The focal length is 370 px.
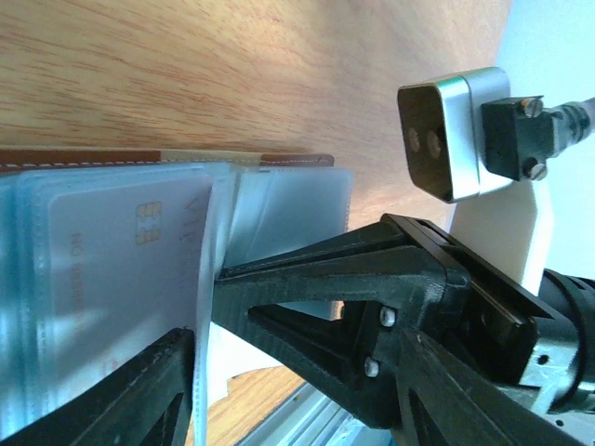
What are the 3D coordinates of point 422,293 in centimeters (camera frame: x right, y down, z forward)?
(4.0, 2.3, 11.2)

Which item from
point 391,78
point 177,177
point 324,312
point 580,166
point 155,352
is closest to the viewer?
point 155,352

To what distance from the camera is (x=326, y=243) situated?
14.8cm

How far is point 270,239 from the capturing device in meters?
0.15

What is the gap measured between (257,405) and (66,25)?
20.2 cm

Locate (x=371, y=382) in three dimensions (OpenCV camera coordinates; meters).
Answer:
(0.027, 0.056, 0.125)

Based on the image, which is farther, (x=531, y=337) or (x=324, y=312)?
(x=324, y=312)

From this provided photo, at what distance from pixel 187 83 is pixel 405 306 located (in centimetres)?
9.6

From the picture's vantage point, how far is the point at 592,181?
1.897 ft

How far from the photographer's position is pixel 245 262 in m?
0.14

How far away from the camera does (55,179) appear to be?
0.08m

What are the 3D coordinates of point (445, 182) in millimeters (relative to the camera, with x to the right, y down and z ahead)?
(52, -13, 126)

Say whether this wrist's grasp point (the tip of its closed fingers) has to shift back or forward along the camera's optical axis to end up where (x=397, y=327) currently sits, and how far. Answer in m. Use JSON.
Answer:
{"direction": "forward", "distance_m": 0.023}

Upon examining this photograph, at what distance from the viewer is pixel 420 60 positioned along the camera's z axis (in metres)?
0.28

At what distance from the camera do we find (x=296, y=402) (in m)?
0.26

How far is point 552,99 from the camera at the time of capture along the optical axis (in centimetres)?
59.1

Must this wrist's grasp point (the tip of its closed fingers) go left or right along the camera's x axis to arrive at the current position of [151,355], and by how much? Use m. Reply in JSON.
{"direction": "left", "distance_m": 0.031}

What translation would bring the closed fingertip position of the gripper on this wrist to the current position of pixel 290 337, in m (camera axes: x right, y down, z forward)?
(-0.002, 0.010, 0.039)

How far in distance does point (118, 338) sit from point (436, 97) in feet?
0.40

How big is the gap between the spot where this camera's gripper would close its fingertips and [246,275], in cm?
4.3

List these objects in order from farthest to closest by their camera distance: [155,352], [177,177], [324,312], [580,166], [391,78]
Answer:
[580,166] → [391,78] → [324,312] → [177,177] → [155,352]

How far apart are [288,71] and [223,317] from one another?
10.1 cm

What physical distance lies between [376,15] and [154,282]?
18.1 cm

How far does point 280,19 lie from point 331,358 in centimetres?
12.9

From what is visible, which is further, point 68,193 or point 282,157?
point 282,157

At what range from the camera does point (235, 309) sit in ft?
0.43

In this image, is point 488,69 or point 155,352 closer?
point 155,352
